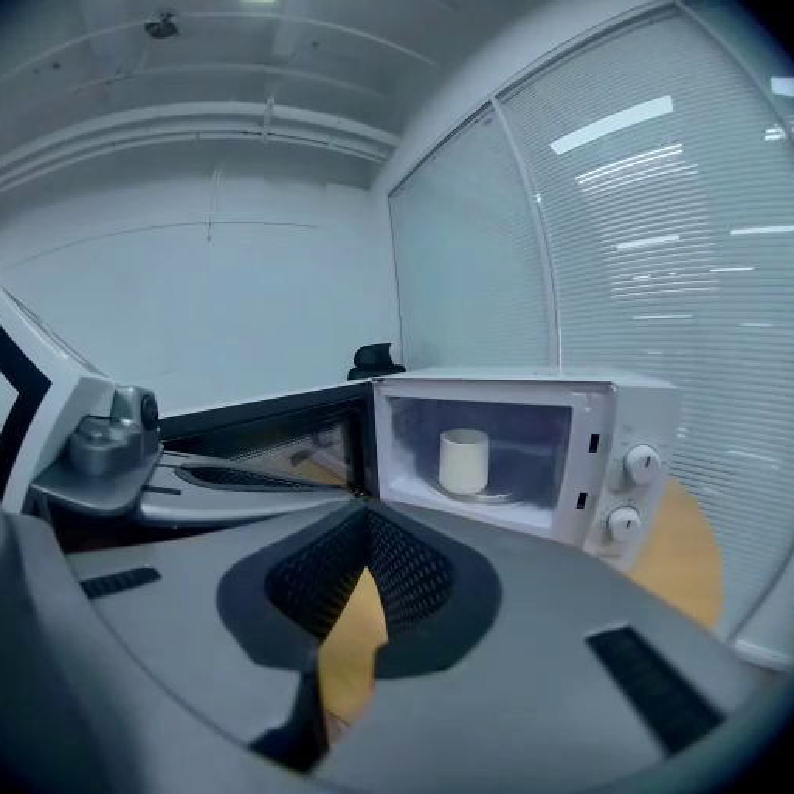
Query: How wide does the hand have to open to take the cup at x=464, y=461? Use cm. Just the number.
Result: 8.2
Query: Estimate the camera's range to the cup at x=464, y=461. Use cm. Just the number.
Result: 36.3
